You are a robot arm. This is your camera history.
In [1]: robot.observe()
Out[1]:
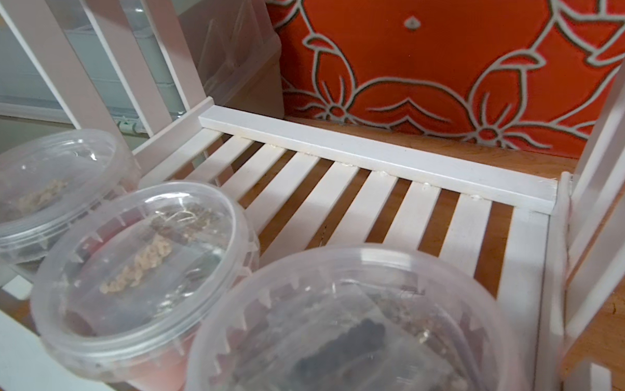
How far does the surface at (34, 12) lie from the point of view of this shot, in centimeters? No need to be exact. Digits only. 21
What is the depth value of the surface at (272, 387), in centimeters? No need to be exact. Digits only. 7
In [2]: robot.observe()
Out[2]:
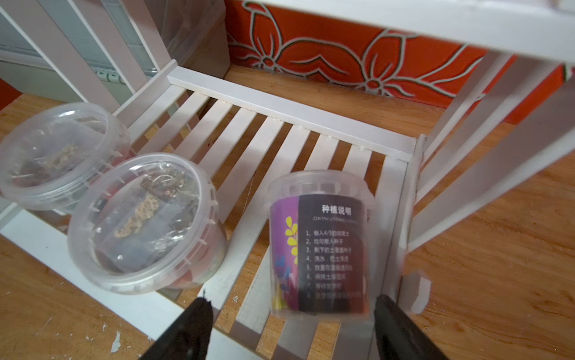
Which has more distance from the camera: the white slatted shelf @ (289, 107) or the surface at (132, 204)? white slatted shelf @ (289, 107)
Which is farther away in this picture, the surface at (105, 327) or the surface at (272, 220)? surface at (105, 327)
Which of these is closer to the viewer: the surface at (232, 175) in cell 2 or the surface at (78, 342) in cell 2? surface at (232, 175) in cell 2
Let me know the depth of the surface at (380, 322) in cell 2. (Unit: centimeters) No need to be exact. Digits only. 9
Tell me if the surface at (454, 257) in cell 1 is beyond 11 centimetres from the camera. yes
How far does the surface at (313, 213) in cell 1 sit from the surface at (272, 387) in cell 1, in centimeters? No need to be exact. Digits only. 15
